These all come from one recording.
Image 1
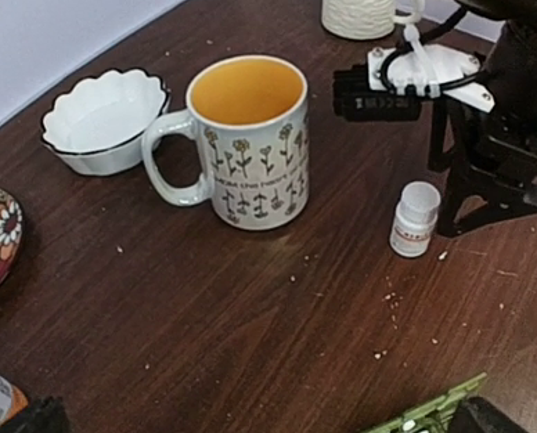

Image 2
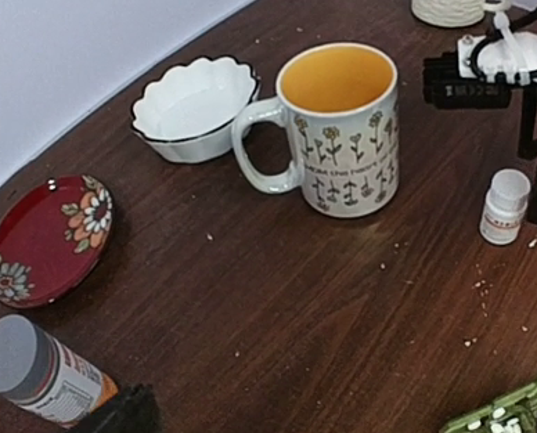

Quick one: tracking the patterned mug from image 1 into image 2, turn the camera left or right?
right

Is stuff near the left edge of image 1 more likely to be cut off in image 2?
no

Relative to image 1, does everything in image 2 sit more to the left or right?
right

